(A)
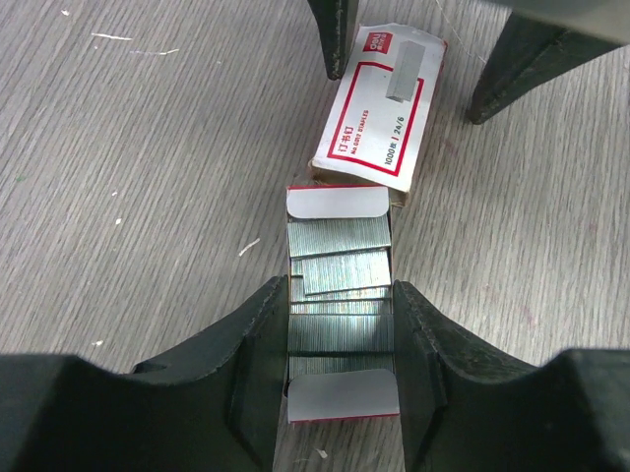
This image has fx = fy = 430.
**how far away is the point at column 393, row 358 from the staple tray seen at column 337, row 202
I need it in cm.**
My estimate is 5.5 cm.

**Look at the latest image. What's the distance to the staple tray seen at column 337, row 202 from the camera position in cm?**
Somewhere near 14.3 cm.

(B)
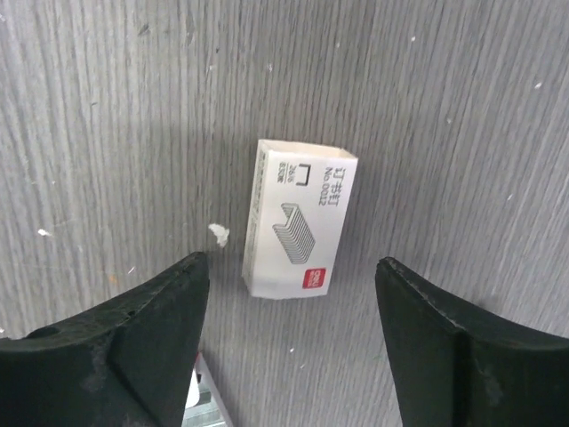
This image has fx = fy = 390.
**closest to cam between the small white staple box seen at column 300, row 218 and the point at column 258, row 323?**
the small white staple box seen at column 300, row 218

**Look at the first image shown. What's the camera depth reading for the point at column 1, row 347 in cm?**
It's about 15.4 cm away.

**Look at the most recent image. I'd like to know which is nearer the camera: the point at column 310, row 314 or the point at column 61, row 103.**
the point at column 61, row 103

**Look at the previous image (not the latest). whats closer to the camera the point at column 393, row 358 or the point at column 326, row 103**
The closer one is the point at column 393, row 358.

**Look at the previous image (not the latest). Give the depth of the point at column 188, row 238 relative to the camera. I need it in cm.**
16.3 cm, roughly.

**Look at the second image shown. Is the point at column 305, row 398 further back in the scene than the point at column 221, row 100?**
yes

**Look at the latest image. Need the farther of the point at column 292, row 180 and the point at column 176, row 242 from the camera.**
The point at column 176, row 242, I'd say.

